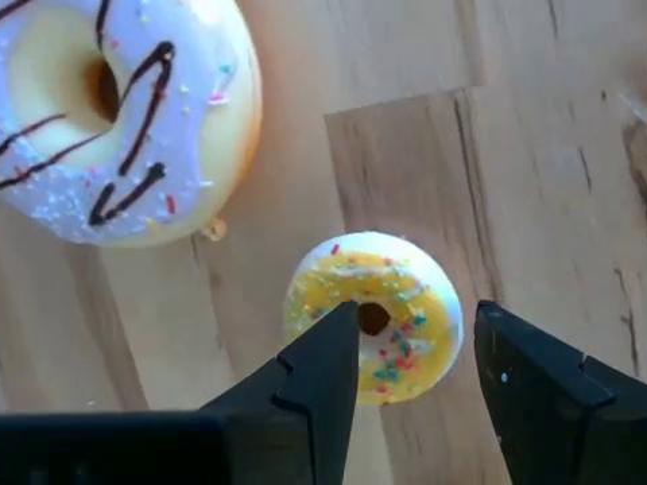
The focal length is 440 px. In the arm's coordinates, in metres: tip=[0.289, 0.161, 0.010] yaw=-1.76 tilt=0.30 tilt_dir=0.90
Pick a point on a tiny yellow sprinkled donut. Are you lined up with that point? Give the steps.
Tiny yellow sprinkled donut: pixel (372, 334)
Going straight down, the gripper lands at: (420, 316)
Offset right in the picture ≈ -0.013 m
Offset up in the picture ≈ -0.008 m
Picture right, in the arm's axes = (cos(yaw), sin(yaw)) = (cos(-1.76), sin(-1.76)) = (-0.188, -0.982)
Picture up, in the arm's axes = (-sin(yaw), cos(yaw)) = (0.982, -0.188)
Move = offset right × picture right + offset up × picture up = -0.013 × (-0.188, -0.982) + (-0.008) × (0.982, -0.188) = (-0.005, 0.014) m
Goal = tip + move = (0.289, 0.161) + (-0.005, 0.014) = (0.284, 0.175) m
Length of the move = √((-0.005)² + 0.014²) = 0.015 m
Lined up (within 0.02 m)? 0.015 < 0.02, so yes
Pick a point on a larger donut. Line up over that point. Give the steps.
Larger donut: pixel (89, 109)
Going straight down, the gripper lands at: (420, 316)
Offset right in the picture ≈ -0.088 m
Offset up in the picture ≈ 0.051 m
Picture right, in the arm's axes = (cos(yaw), sin(yaw)) = (cos(-1.76), sin(-1.76)) = (-0.188, -0.982)
Picture up, in the arm's axes = (-sin(yaw), cos(yaw)) = (0.982, -0.188)
Move = offset right × picture right + offset up × picture up = -0.088 × (-0.188, -0.982) + 0.051 × (0.982, -0.188) = (0.067, 0.077) m
Goal = tip + move = (0.289, 0.161) + (0.067, 0.077) = (0.356, 0.238) m
Length of the move = √(0.067² + 0.077²) = 0.102 m
Already lined up (within 0.02 m)? 0.102 ≥ 0.02, so no
